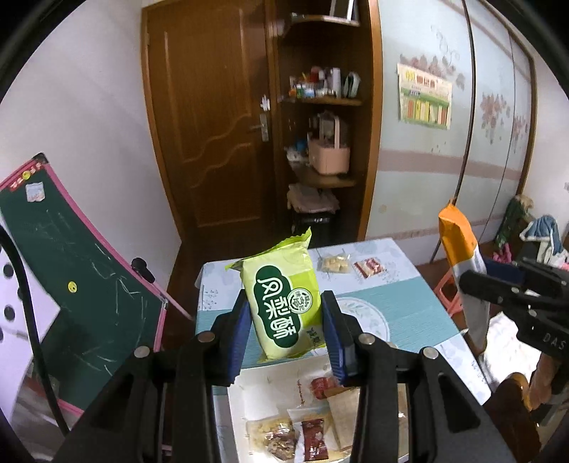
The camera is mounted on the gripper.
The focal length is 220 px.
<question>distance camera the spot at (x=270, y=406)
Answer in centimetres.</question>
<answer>33 centimetres</answer>
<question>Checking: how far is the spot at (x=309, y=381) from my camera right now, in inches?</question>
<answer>14 inches</answer>
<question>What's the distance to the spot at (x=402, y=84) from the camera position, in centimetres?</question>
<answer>69 centimetres</answer>
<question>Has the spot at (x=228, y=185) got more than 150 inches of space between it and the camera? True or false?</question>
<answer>False</answer>
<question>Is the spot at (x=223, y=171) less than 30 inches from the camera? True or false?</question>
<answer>False</answer>
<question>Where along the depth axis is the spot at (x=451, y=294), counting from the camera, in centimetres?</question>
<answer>119 centimetres</answer>
